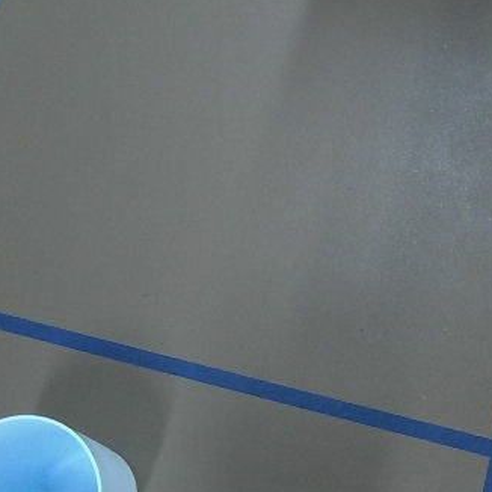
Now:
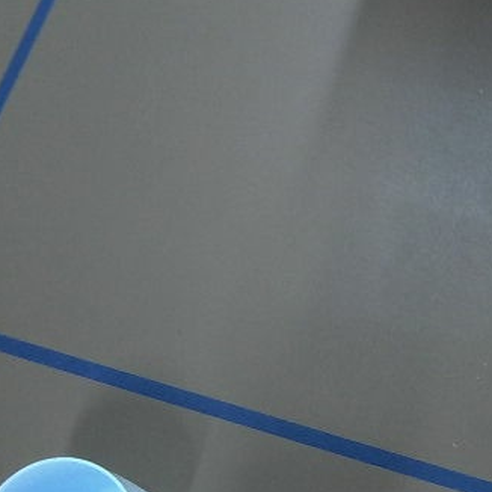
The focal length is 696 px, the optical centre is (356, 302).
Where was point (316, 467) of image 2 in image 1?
[285, 422]
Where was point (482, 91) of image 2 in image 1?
[445, 45]
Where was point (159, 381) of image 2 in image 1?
[125, 342]
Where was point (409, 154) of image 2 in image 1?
[374, 110]
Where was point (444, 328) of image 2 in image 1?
[411, 281]
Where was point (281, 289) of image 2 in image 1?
[247, 247]
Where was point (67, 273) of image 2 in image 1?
[30, 238]
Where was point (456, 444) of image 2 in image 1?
[425, 396]
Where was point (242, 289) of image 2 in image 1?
[207, 248]
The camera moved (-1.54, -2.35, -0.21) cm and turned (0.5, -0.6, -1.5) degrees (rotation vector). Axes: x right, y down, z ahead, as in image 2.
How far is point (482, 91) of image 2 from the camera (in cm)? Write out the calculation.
In image 1: (445, 45)
Lens distortion: small
Corrected for the turn = (445, 45) rotated by (-0.5, 0.6, 1.5) degrees = (459, 54)
Parallax in y = 54 - 91 = -37 px
Pixels from centre = 54 - 302 = -248 px
Depth = (focal length × move down - pixels from centre × move ahead) / parallax = (696 × (-2.35) - (-248) × (-0.21)) / (-37) = (-1635.6 - 52.08) / (-37) = -1687.68 / (-37) = 45.6 cm
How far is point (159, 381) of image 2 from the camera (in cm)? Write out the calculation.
In image 1: (125, 342)
Lens distortion: small
Corrected for the turn = (125, 342) rotated by (-0.5, 0.6, 1.5) degrees = (132, 342)
Parallax in y = 342 - 381 = -39 px
Pixels from centre = 342 - 302 = 40 px
Depth = (focal length × move down - pixels from centre × move ahead) / parallax = (696 × (-2.35) - 40 × (-0.21)) / (-39) = (-1635.6 - (-8.4)) / (-39) = -1627.2 / (-39) = 41.7 cm
